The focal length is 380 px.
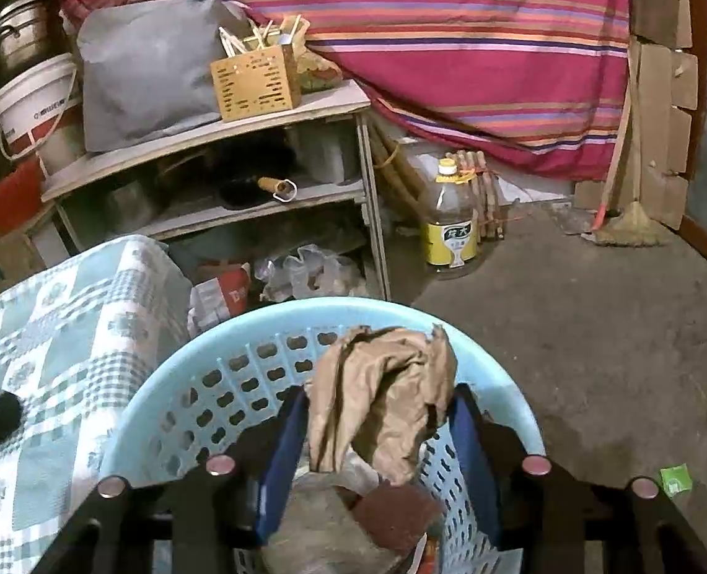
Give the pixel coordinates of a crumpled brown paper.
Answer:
[380, 394]

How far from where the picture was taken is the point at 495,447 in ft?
0.268

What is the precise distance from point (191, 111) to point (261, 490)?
822mm

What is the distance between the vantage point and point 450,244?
100.6 centimetres

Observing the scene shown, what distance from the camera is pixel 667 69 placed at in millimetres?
845

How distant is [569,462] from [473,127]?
3.088ft

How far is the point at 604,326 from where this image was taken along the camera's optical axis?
836mm

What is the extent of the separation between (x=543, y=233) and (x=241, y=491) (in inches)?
52.68

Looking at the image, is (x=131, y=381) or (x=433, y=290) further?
(x=433, y=290)

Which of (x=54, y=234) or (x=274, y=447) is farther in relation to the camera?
(x=54, y=234)

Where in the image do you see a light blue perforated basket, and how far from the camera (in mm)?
[157, 382], 224 mm

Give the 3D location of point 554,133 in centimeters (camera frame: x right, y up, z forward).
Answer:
(65.7, 51.5, 106.4)

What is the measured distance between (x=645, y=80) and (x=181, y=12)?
1466mm

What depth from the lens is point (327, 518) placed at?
27.1 cm

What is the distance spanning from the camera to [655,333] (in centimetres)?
77.4

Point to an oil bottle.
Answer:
(450, 233)

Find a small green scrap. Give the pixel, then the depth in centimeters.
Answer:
(675,477), 48.0 centimeters

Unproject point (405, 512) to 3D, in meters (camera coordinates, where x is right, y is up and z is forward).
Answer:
(0.041, -0.188, 0.276)

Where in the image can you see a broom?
(629, 233)

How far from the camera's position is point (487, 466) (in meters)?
0.076

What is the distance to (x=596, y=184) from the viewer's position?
1182 millimetres

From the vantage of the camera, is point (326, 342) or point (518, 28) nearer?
point (326, 342)
